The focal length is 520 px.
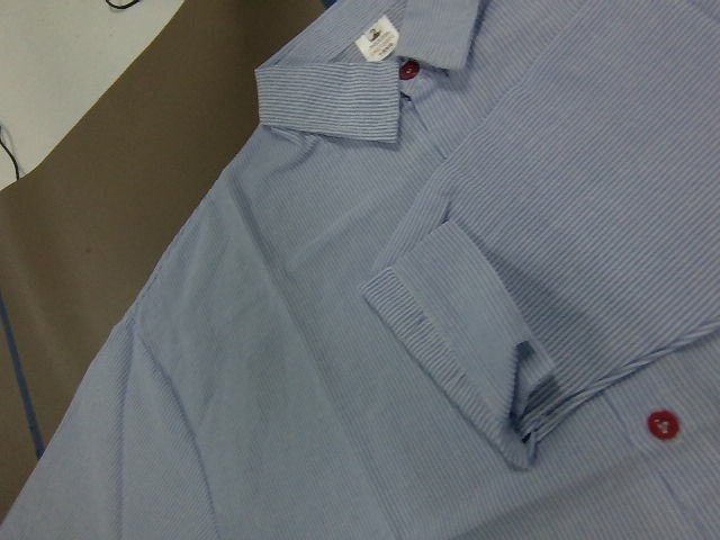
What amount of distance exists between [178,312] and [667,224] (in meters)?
0.316

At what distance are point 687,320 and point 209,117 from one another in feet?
1.112

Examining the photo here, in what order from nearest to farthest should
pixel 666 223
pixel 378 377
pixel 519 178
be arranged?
1. pixel 666 223
2. pixel 519 178
3. pixel 378 377

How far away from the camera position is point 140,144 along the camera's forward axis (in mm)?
427

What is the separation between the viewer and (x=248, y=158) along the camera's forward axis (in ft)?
1.224

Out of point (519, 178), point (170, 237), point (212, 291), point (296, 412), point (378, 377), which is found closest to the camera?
point (519, 178)

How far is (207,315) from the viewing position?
370 mm

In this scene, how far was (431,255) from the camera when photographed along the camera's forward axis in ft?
0.969

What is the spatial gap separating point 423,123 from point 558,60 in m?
0.081

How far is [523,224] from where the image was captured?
276mm

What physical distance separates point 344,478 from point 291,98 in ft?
0.808

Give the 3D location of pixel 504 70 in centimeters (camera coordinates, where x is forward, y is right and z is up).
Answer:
(29.7, 8.2, 11.3)

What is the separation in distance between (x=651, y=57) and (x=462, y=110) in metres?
0.098

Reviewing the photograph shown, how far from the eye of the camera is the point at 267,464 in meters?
0.331

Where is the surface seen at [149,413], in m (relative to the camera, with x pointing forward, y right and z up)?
(0.381, -0.155, -0.106)

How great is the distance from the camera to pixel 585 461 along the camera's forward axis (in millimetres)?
250

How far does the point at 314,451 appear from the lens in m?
0.317

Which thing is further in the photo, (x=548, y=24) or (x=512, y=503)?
(x=548, y=24)

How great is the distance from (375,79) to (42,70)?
22.95 inches

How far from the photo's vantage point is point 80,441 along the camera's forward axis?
16.11 inches

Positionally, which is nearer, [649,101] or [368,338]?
[649,101]

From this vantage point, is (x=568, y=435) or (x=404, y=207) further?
(x=404, y=207)

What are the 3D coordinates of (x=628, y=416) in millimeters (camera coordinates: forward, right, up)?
(245, 126, -70)
